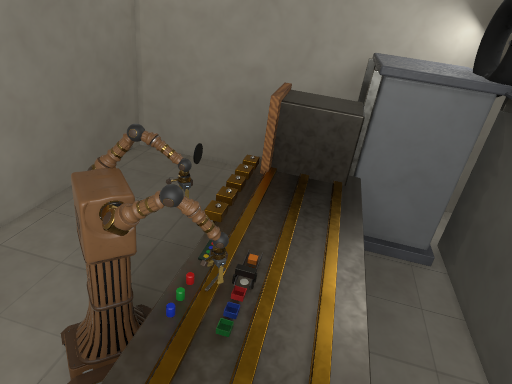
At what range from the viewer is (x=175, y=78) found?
4674mm

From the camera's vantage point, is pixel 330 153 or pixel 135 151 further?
pixel 135 151

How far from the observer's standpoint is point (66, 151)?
3.793 m

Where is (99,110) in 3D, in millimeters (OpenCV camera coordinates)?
(-1888, -983, 4179)

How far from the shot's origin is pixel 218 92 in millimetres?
4613

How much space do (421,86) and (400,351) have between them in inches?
82.43

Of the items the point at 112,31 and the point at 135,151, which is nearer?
the point at 112,31

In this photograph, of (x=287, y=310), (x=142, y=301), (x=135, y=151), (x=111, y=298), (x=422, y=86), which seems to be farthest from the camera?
(x=135, y=151)

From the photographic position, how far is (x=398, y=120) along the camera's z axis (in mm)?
3035

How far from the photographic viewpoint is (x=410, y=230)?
346.1cm

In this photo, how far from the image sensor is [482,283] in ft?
9.016

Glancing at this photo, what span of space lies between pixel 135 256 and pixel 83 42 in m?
2.368

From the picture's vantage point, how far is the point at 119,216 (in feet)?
4.716

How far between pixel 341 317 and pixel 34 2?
3.512 metres

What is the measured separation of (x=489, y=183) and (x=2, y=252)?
419.3 cm

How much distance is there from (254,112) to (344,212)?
2.521 metres

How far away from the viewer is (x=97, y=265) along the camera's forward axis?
5.610ft

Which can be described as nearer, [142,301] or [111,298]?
[111,298]

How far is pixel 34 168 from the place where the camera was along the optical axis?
341.8 centimetres

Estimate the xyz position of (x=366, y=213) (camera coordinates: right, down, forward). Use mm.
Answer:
(1115, 217, 3497)

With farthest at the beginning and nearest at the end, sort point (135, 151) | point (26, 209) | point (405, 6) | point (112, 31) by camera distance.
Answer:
point (135, 151) > point (112, 31) > point (405, 6) > point (26, 209)

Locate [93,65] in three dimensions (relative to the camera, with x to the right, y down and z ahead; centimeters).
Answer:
(-183.1, -142.5, 390.3)

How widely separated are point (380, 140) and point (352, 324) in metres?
2.009
